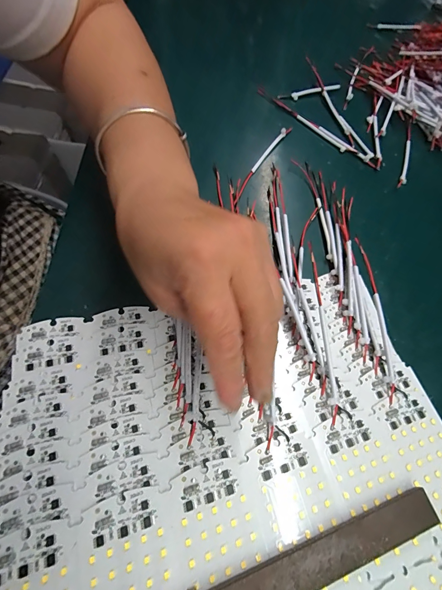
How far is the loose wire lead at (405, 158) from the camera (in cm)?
39.1
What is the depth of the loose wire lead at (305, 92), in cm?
40.5
